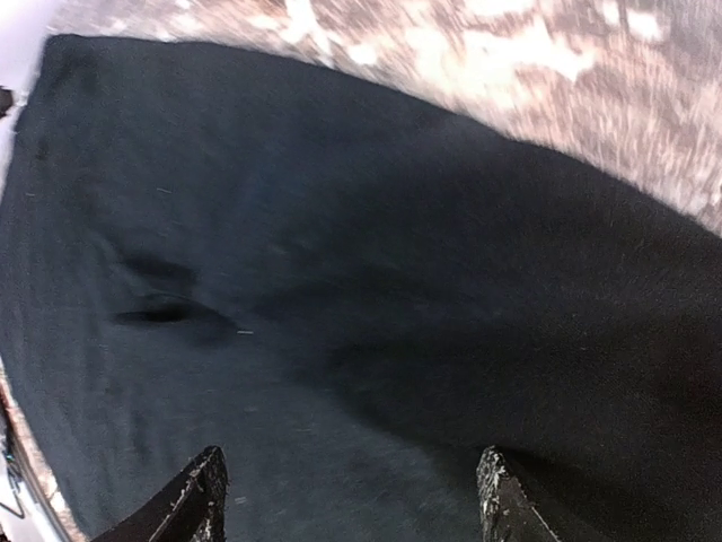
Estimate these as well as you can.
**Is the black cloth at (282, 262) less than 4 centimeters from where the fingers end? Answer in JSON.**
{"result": false}

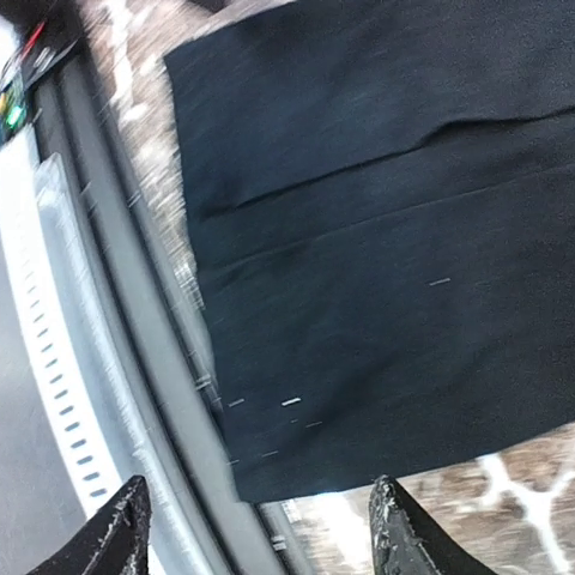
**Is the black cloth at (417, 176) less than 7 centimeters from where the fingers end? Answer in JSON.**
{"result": false}

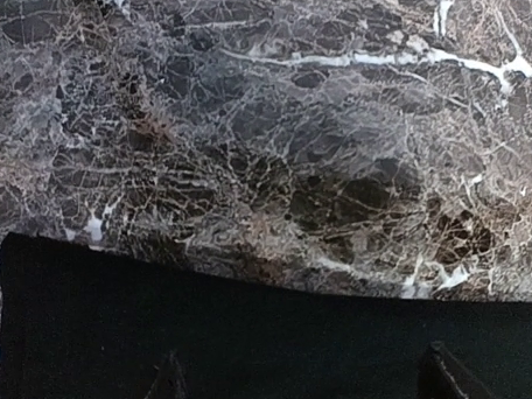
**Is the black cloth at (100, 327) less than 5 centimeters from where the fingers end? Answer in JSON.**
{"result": false}

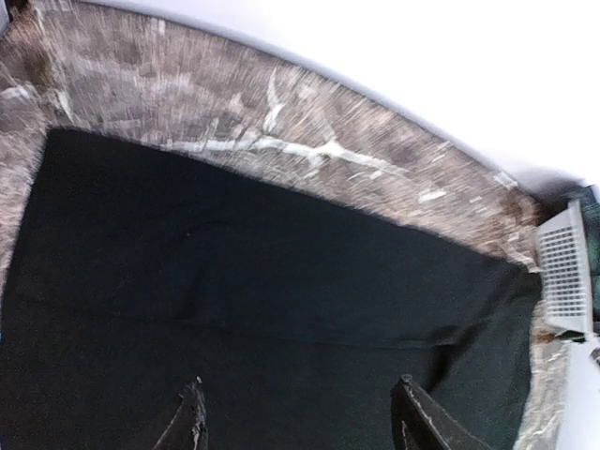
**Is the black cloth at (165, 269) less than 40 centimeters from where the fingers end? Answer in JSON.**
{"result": true}

